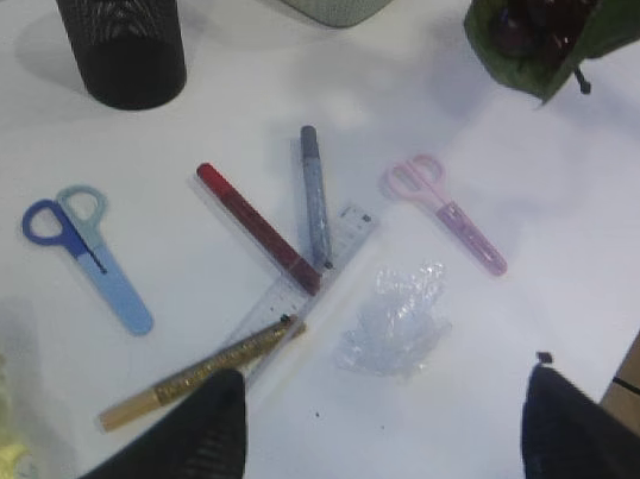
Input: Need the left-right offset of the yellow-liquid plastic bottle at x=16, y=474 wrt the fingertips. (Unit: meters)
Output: 0.174 m to the left
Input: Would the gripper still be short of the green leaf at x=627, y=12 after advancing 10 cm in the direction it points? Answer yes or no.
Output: yes
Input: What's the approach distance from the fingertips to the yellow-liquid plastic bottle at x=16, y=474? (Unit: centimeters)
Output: 12.2 cm
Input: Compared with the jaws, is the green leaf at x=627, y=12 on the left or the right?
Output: right
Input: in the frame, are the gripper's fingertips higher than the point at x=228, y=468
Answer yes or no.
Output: yes
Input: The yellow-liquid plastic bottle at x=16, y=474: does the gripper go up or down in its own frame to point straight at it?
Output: down
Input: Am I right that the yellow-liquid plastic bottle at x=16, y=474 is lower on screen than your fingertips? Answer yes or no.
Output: yes
